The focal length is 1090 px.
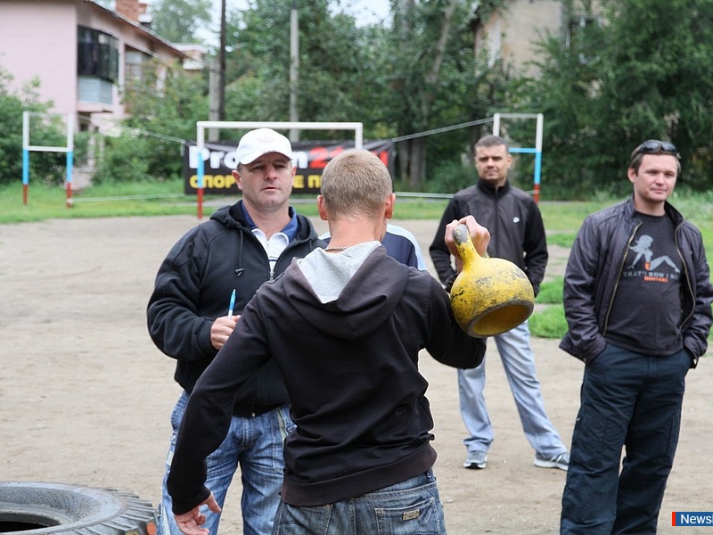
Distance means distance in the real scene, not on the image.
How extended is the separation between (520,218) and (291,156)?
329 centimetres

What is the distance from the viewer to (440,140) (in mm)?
39548

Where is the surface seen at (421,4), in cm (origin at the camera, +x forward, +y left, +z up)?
(3836, -227, 926)

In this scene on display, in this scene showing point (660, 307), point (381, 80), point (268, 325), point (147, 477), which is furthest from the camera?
point (381, 80)

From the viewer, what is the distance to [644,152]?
501cm

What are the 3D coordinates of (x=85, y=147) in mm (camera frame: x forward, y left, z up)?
(37734, 9368, 4138)

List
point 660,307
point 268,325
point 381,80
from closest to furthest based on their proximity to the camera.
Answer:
point 268,325 → point 660,307 → point 381,80

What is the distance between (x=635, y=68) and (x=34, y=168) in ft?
64.0

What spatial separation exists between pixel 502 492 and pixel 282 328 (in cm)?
375

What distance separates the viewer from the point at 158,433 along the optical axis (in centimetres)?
732

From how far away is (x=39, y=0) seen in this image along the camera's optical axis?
4316 centimetres

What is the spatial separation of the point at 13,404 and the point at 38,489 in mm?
4174

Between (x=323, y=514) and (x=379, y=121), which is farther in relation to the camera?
(x=379, y=121)

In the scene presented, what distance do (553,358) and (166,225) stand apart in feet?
45.9

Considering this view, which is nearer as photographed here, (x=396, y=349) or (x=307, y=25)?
(x=396, y=349)

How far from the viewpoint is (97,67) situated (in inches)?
1756

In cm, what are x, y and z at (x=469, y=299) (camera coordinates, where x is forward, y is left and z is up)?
(275, -28, -8)

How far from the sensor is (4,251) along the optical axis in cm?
1729

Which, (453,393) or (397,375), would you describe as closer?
(397,375)

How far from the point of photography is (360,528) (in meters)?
2.78

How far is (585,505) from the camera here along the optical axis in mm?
4975

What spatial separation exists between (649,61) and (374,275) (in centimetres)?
3166

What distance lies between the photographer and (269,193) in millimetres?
3886
